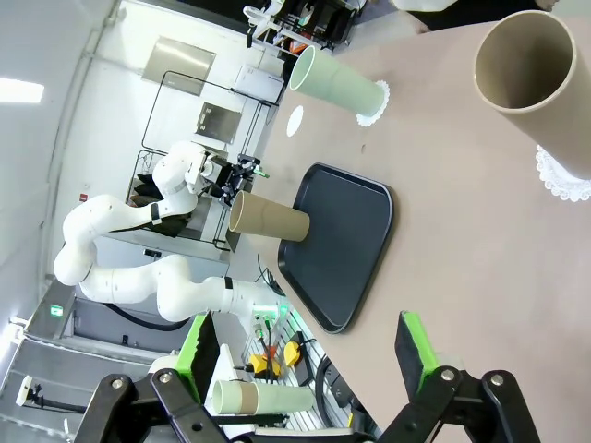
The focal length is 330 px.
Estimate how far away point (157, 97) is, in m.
3.725
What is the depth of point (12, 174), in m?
2.424
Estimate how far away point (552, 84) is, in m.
0.211
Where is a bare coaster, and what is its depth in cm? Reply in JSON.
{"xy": [294, 121], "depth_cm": 94.8}
